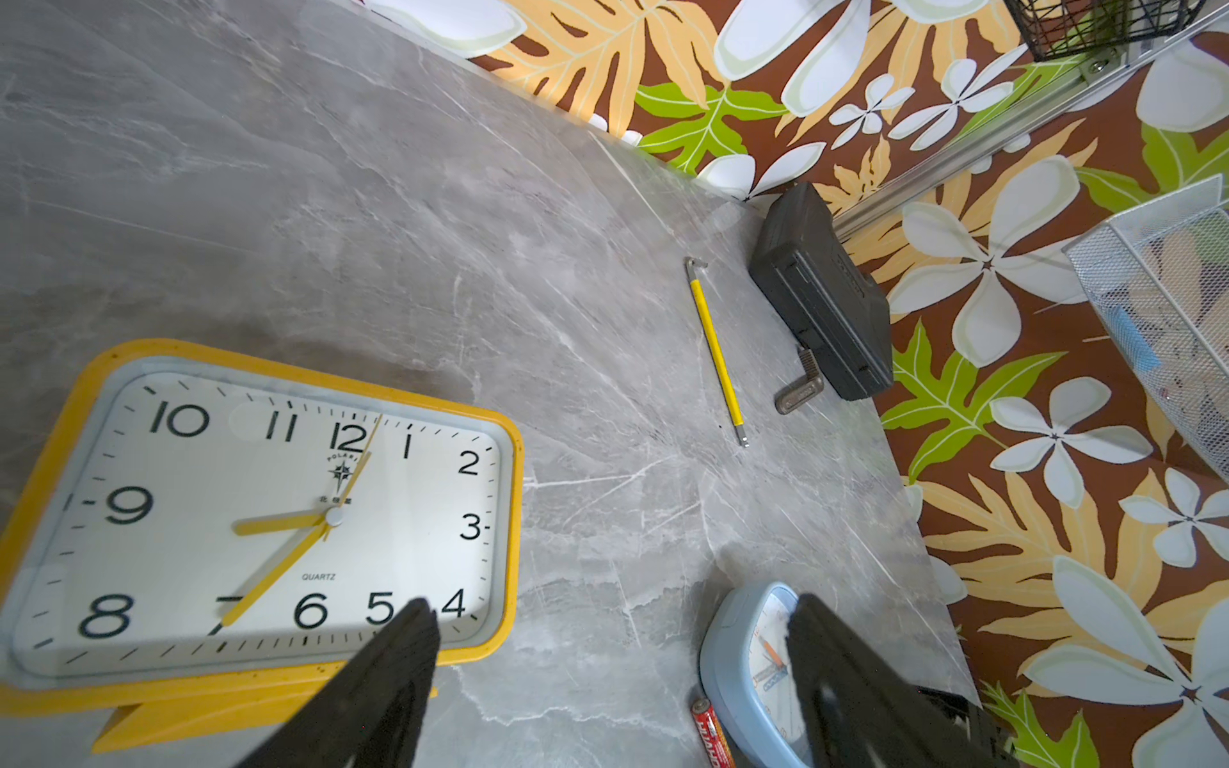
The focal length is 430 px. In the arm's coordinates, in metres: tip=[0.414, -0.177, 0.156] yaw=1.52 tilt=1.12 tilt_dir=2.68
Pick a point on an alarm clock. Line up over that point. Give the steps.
Alarm clock: pixel (744, 654)
Going straight down, the gripper lands at: (409, 627)
Offset right in the image: about 0.191 m
Offset up in the image: about -0.014 m
Image right, in the arm's axes = (cos(yaw), sin(yaw)) = (cos(1.52), sin(1.52)) = (0.051, 0.999)
Image up, in the arm's axes = (-sin(yaw), cos(yaw)) = (-0.999, 0.051)
Move = offset right * image right + offset up * image up = 0.191 * (0.051, 0.999) + (-0.014) * (-0.999, 0.051) = (0.024, 0.190) m
Goal = tip + move = (0.414, -0.177) + (0.024, 0.190) = (0.438, 0.013) m
Distance to move = sqrt(0.024^2 + 0.190^2) = 0.192 m
Lined up before the move (within 0.02 m)? 0.192 >= 0.02, so no
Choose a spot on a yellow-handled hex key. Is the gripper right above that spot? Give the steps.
Yellow-handled hex key: pixel (693, 262)
Going straight down, the gripper lands at: (409, 627)
Offset right in the image: about 0.212 m
Offset up in the image: about 0.312 m
Image right, in the arm's axes = (cos(yaw), sin(yaw)) = (cos(1.52), sin(1.52)) = (0.051, 0.999)
Image up, in the arm's axes = (-sin(yaw), cos(yaw)) = (-0.999, 0.051)
Move = offset right * image right + offset up * image up = 0.212 * (0.051, 0.999) + 0.312 * (-0.999, 0.051) = (-0.301, 0.228) m
Goal = tip + move = (0.414, -0.177) + (-0.301, 0.228) = (0.113, 0.051) m
Distance to move = sqrt((-0.301)^2 + 0.228^2) = 0.378 m
Lined up (within 0.02 m)? 0.378 >= 0.02, so no
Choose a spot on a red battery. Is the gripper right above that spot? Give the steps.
Red battery: pixel (701, 710)
Going straight down, the gripper lands at: (409, 627)
Offset right in the image: about 0.184 m
Offset up in the image: about -0.043 m
Image right, in the arm's axes = (cos(yaw), sin(yaw)) = (cos(1.52), sin(1.52)) = (0.051, 0.999)
Image up, in the arm's axes = (-sin(yaw), cos(yaw)) = (-0.999, 0.051)
Move = offset right * image right + offset up * image up = 0.184 * (0.051, 0.999) + (-0.043) * (-0.999, 0.051) = (0.052, 0.182) m
Goal = tip + move = (0.414, -0.177) + (0.052, 0.182) = (0.466, 0.005) m
Distance to move = sqrt(0.052^2 + 0.182^2) = 0.189 m
Lined up (within 0.02 m)? 0.189 >= 0.02, so no
